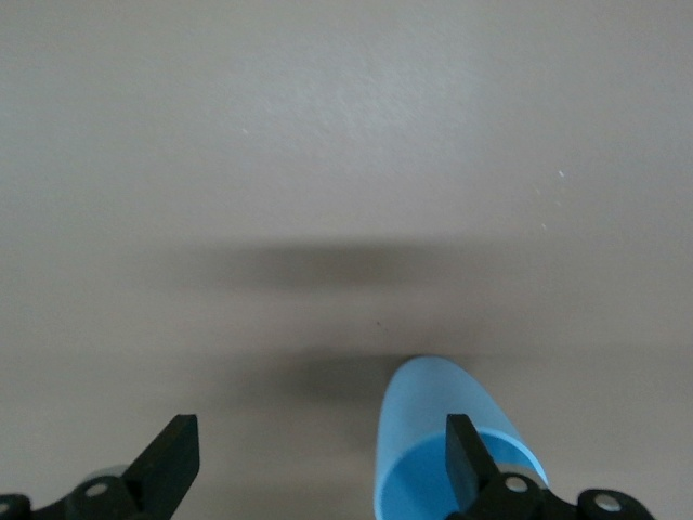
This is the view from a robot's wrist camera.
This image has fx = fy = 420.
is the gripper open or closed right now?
the gripper is open, with its fingers spread wide apart.
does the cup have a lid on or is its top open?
open, no lid
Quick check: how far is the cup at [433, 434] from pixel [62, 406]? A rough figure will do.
I'd say 27 cm.
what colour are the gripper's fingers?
the gripper's fingers are black.
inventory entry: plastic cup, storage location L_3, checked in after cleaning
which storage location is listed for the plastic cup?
location L_3
